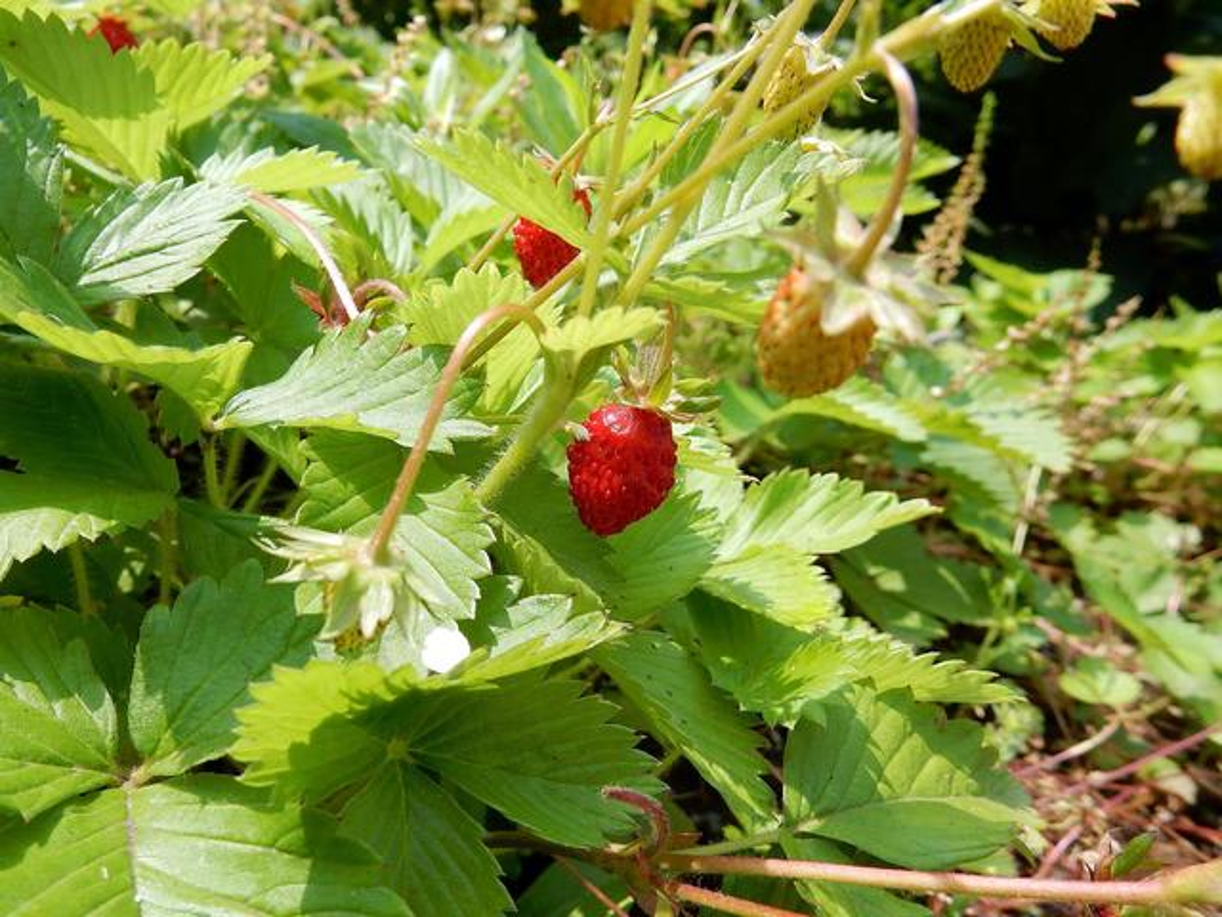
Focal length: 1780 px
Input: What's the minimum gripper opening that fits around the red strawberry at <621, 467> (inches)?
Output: 0.5 inches
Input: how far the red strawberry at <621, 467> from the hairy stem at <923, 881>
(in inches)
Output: 2.4 inches
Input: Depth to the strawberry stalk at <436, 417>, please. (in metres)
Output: 0.182 metres
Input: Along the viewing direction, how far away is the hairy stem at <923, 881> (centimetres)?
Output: 21.2 centimetres
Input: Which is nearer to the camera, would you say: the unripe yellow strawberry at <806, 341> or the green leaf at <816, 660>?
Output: the unripe yellow strawberry
